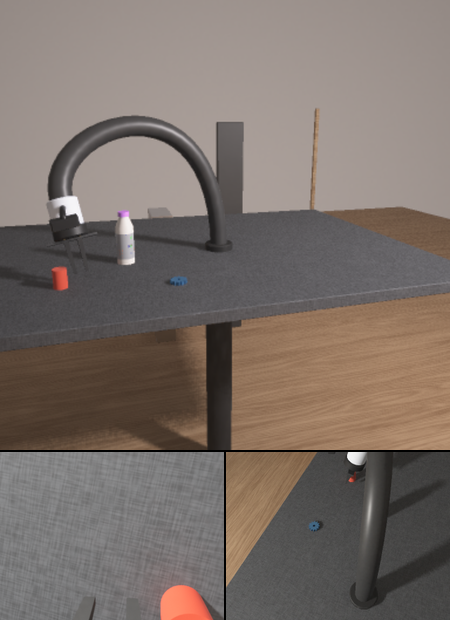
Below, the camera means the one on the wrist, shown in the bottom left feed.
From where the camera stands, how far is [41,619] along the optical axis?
184 mm

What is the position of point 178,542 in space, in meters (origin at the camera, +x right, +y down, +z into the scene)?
(0.050, 0.005, 0.151)

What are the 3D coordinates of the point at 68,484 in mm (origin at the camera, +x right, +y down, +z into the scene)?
(-35, -41, 167)

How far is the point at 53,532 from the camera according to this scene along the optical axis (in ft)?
0.57

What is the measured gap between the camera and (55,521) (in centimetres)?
17.3

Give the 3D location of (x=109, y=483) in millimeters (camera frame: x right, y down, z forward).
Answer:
(-1, -41, 160)

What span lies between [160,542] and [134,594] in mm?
47

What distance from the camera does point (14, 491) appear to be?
0.587 feet

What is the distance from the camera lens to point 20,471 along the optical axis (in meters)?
0.18

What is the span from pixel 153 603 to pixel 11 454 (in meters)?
0.17

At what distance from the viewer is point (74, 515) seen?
16.9 centimetres

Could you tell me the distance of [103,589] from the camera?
16.8 centimetres

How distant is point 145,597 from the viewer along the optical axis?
16.1 centimetres

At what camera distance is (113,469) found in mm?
158
